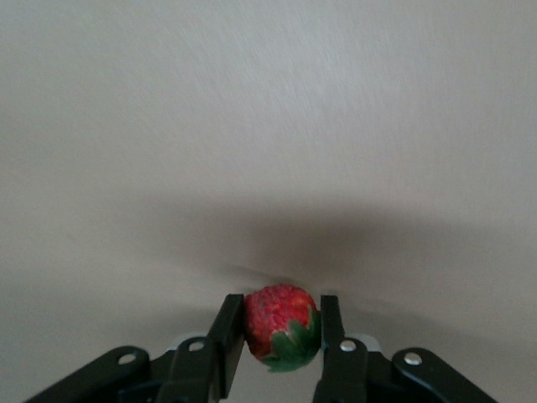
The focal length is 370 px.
Q: Wider than 0.06 m? I mean the red strawberry @ [283, 317].
A: Nope
